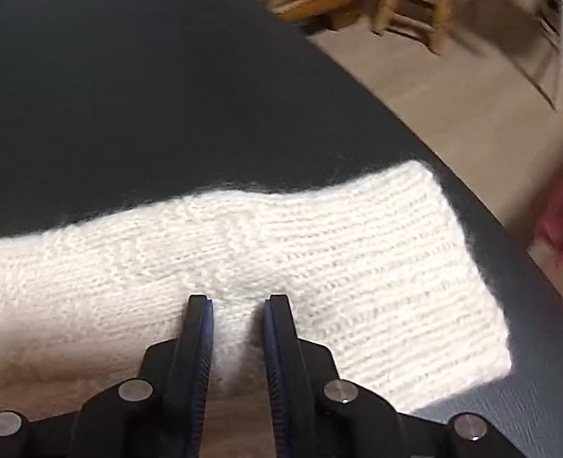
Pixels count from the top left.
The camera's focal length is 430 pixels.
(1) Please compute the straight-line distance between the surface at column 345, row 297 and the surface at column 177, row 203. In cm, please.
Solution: About 7.0 cm.
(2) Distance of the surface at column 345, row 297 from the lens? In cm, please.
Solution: 13.6 cm from the camera.
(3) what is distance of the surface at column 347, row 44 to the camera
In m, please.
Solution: 1.102 m or so.
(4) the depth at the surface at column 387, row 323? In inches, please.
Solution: Its depth is about 5.2 in.
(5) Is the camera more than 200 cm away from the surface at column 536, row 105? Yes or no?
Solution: No.
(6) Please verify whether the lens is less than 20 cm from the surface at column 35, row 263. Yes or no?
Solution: Yes.
